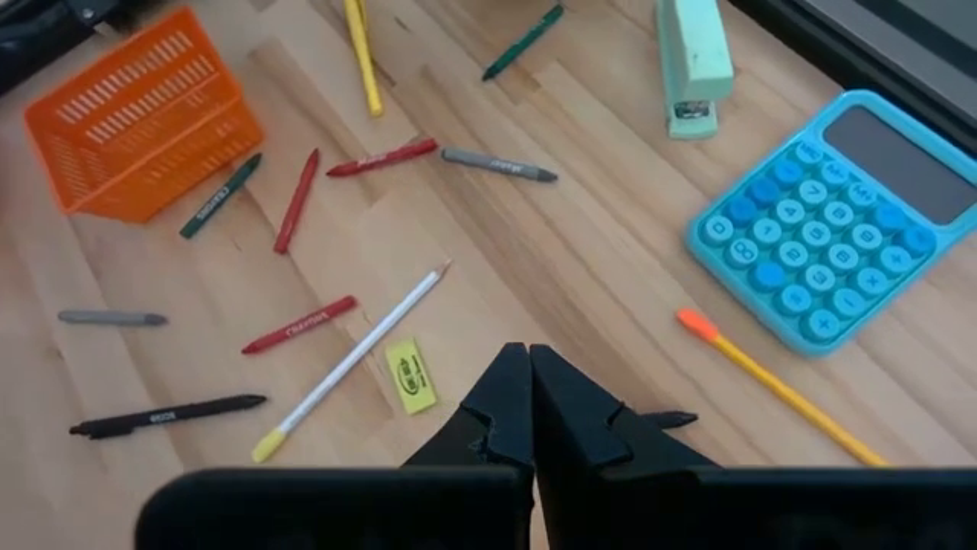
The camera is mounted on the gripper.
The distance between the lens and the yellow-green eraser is 324 millimeters.
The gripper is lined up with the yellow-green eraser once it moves 57 millimeters left and 121 millimeters down.
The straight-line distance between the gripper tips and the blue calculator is 288 millimeters.
